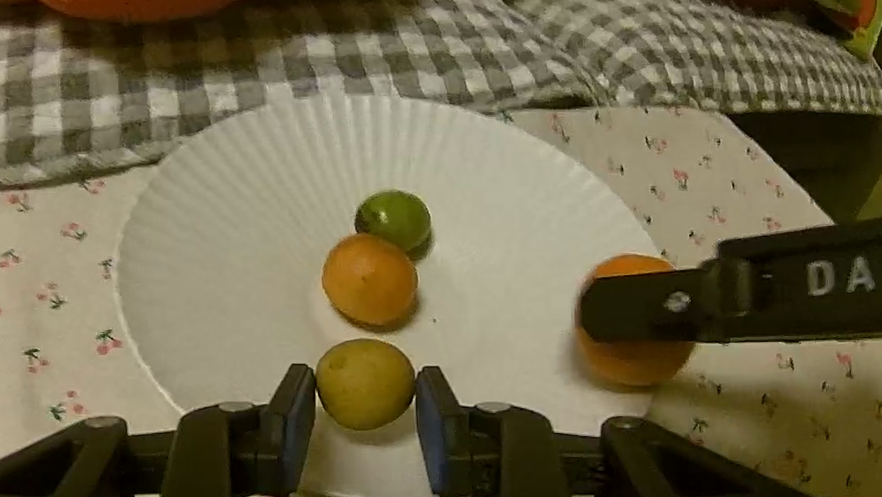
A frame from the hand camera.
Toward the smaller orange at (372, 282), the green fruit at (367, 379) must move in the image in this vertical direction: up.
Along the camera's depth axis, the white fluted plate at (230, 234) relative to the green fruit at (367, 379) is farther.
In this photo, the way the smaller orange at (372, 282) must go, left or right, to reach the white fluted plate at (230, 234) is left.
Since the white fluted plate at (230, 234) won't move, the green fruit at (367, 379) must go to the left in the image to meet it.
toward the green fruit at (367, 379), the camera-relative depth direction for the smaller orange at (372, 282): closer
